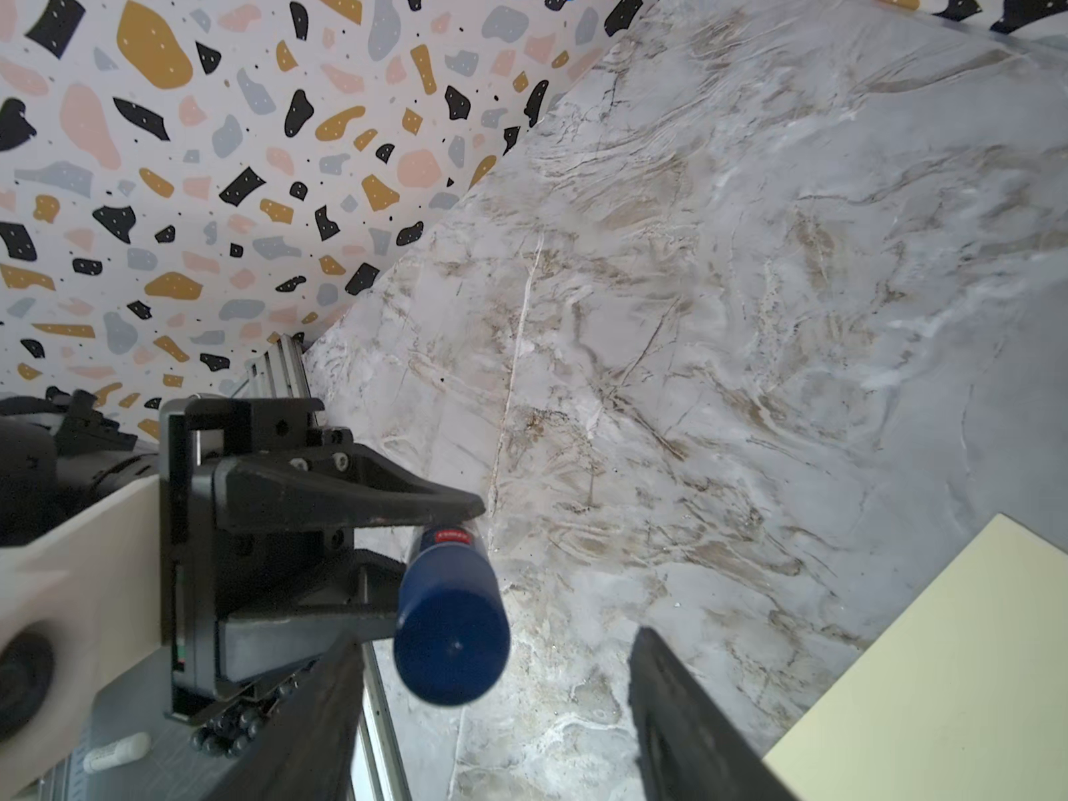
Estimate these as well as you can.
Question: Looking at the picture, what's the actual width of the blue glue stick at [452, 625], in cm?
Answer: 2.5 centimetres

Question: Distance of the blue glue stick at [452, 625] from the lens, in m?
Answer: 0.101 metres

